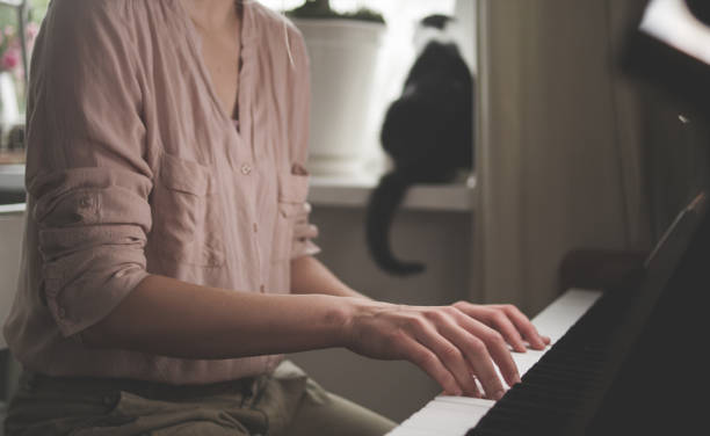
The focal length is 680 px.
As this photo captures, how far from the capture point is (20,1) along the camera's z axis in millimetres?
1402

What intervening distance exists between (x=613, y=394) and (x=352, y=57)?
1242mm

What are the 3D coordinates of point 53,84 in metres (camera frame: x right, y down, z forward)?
(-0.29, -0.13, 0.66)

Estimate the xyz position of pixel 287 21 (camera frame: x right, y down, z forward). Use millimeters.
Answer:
(-103, -299, 1033)

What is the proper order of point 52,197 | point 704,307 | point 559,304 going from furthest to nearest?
point 559,304, point 52,197, point 704,307

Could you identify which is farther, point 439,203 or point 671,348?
point 439,203

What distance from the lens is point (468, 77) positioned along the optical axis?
148 centimetres

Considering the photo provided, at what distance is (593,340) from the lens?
638mm

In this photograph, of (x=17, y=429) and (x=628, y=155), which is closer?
(x=17, y=429)

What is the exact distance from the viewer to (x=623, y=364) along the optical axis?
481 mm

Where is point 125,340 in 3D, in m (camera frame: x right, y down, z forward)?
(-0.22, 0.12, 0.65)

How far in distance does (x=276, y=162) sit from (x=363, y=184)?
1.98 ft

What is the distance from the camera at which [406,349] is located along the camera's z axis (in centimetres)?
54

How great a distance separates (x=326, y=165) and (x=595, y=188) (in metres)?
0.65

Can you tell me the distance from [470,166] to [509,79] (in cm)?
25

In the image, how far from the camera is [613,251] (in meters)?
1.18

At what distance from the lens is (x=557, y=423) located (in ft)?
1.46

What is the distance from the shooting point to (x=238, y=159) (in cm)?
84

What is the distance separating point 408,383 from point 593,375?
1.15m

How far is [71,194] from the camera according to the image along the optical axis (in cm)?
64

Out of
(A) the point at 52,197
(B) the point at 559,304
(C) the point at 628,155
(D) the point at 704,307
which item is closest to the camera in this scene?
(D) the point at 704,307

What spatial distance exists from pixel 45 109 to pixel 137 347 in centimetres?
25
